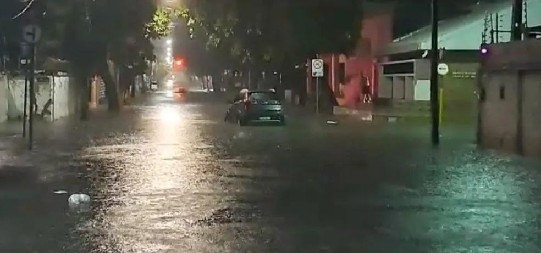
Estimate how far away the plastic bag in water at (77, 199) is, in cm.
1336.7
